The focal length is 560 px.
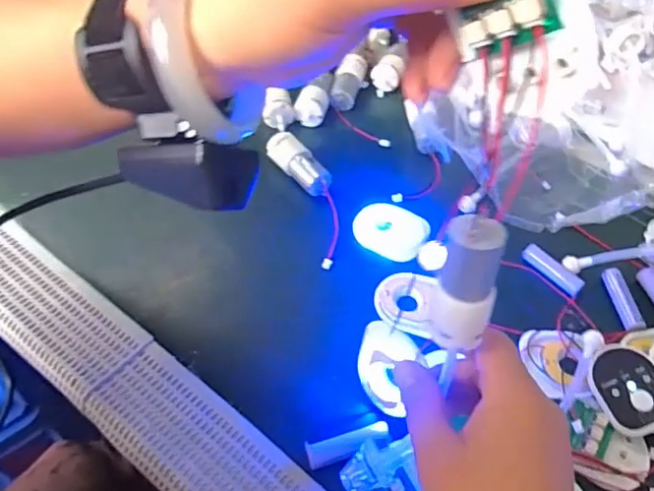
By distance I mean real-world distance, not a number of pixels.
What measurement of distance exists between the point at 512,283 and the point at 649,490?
15.8 cm

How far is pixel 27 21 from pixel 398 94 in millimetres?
356

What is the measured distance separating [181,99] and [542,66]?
140 millimetres

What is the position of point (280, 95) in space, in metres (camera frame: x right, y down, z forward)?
(-0.040, -0.136, 0.516)

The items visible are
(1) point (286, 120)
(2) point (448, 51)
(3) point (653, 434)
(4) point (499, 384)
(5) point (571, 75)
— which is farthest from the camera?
(1) point (286, 120)

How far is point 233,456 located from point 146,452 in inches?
2.03

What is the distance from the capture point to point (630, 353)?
1.187ft

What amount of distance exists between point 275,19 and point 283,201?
30.8cm

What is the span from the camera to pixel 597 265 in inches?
16.40

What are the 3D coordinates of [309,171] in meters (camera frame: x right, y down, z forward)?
(-0.013, -0.061, 0.468)

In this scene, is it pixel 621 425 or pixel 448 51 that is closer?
pixel 448 51

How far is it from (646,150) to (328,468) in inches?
15.52

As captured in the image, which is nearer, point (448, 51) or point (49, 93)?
point (448, 51)

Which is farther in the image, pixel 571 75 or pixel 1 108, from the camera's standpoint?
pixel 1 108

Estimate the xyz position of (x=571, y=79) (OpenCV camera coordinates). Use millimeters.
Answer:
(82, -56, 179)

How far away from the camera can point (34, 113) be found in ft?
0.943

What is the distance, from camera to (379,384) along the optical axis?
0.344 m

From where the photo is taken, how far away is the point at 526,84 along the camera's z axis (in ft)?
0.617

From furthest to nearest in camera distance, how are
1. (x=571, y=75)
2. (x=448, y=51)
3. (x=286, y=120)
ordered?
1. (x=286, y=120)
2. (x=448, y=51)
3. (x=571, y=75)

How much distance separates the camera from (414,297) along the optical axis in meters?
0.408

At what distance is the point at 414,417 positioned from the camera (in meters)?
0.264

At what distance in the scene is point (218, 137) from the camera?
9.54 inches

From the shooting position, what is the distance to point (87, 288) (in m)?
0.419
